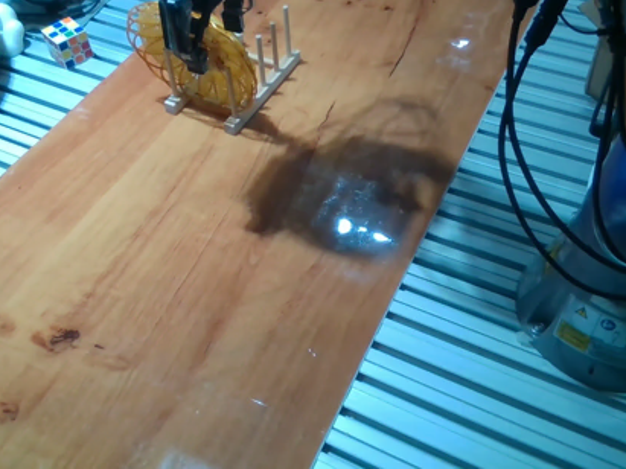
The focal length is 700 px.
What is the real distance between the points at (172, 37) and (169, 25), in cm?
2.3
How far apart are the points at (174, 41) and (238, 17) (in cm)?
11.4
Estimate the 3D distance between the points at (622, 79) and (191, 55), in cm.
45.1
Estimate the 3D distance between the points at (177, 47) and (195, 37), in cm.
2.4
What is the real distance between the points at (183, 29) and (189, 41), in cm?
2.1
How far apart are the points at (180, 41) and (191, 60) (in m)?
0.041
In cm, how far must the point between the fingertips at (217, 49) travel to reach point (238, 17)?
4.7
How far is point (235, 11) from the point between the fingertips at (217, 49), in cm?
5.1
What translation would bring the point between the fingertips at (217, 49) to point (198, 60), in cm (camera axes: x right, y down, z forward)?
-1.5, 2.2, -4.6
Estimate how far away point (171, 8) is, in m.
0.720
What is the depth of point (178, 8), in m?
0.718
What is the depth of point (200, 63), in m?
0.789
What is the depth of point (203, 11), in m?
0.754
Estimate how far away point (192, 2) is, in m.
0.739
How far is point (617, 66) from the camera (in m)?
0.518
